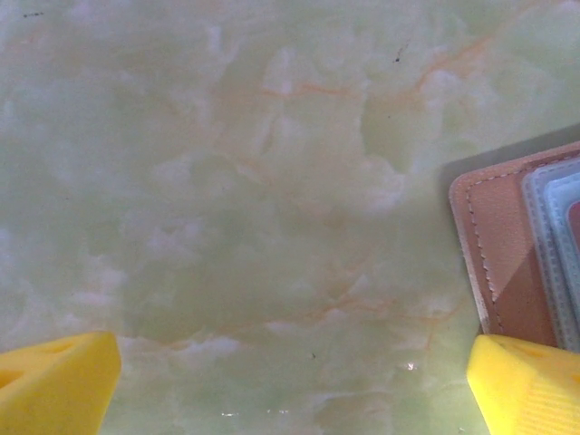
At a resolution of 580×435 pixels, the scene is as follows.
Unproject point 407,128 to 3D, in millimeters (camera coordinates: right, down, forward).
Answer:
(30, -23, 91)

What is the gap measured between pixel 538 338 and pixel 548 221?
3.0 cm

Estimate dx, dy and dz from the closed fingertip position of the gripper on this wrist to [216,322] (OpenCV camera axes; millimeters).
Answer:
(-21, -1, 1)

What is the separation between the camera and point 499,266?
0.091 m

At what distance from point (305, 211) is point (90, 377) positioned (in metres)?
0.064

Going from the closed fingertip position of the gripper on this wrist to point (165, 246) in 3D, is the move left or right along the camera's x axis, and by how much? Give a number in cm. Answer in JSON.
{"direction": "left", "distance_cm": 3.5}

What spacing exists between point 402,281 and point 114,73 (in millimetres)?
94

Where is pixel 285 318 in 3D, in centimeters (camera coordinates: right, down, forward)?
(-0.1, 2.7, 9.5)

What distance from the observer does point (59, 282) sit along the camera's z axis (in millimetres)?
98

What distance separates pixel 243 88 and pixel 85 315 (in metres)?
0.076

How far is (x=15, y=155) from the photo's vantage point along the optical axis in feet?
0.318

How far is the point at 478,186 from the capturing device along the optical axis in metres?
0.091

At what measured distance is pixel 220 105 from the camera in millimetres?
93

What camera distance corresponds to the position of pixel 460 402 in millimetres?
94

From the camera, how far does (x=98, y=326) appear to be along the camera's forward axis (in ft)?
0.321

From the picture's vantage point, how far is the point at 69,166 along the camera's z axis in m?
0.096

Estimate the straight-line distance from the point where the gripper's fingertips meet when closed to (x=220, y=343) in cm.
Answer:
2.0

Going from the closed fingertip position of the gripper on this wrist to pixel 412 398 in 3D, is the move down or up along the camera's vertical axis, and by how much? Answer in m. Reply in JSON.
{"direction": "down", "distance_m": 0.018}

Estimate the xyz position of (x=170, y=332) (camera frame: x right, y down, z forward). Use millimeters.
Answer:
(-33, 31, 97)

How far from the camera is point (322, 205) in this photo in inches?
3.66

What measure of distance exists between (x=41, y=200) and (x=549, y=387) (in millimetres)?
127

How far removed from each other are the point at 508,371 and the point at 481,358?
0.033 feet
